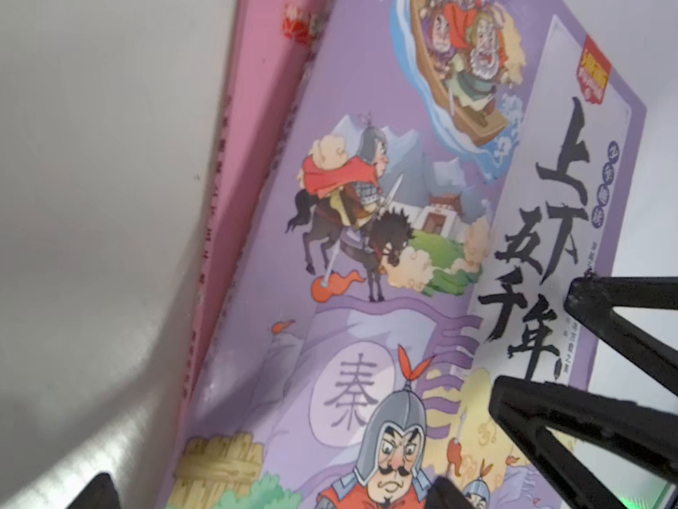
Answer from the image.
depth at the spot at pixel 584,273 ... 0.213 m
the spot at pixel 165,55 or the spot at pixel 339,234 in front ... the spot at pixel 165,55
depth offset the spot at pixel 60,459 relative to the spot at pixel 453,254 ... -0.058 m
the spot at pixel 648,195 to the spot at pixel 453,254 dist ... 0.165 m
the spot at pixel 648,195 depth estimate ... 0.265 m
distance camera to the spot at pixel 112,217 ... 0.100 m
